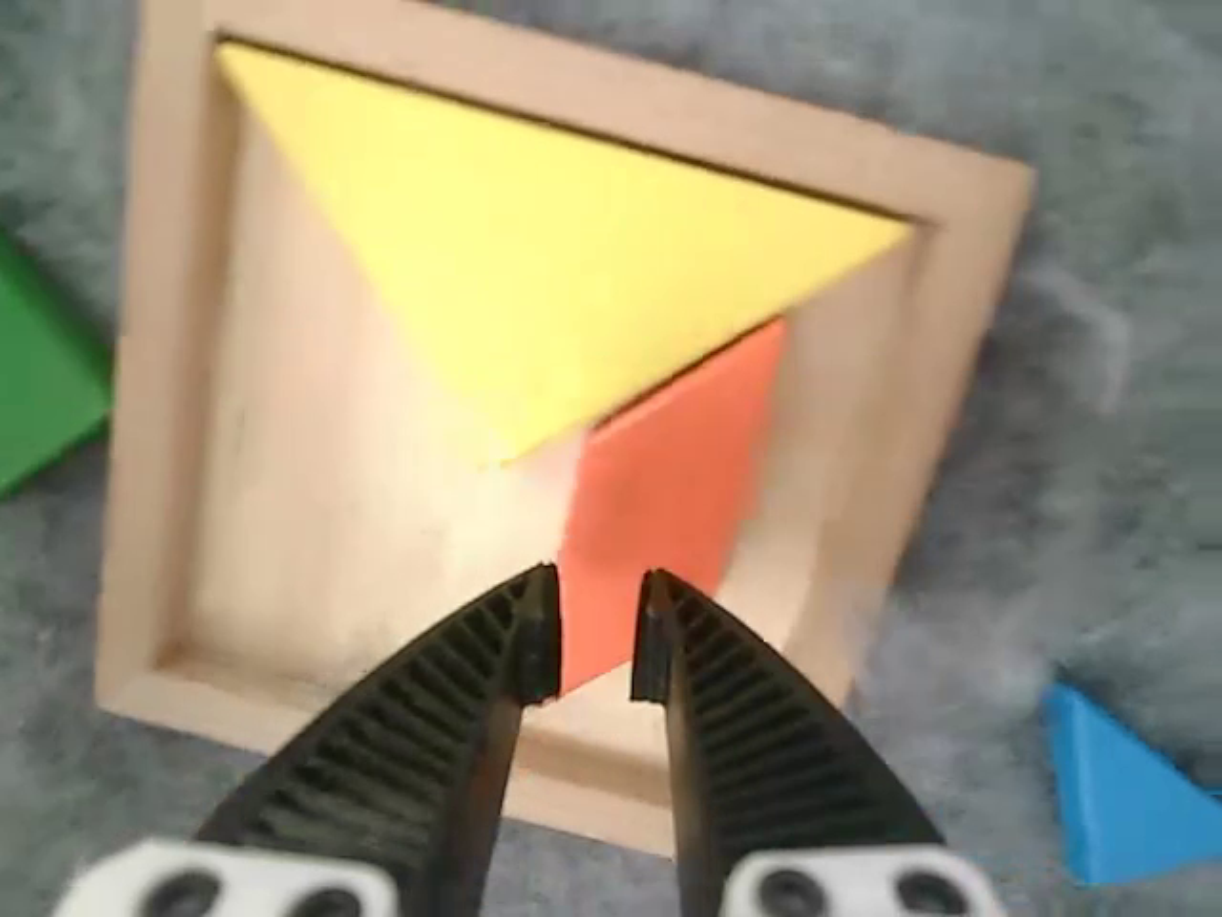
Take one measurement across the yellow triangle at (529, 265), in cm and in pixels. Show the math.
Physical span ≈ 4.3 cm
Edge pixels: (487, 423), (565, 131)
Apparent span = √((565 - 487)² + (423 - 131)²) = 302 px
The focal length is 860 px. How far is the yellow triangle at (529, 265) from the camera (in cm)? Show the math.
Distance = focal length × physical span / apparent span = 860 × 4.3 / 302 = 12.2 cm
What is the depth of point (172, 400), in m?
0.133
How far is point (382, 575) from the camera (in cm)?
14.5
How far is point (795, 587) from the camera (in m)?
0.140
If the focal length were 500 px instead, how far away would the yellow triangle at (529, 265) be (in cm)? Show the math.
Distance = focal length × physical span / apparent span = 500 × 4.3 / 302 = 7.1 cm
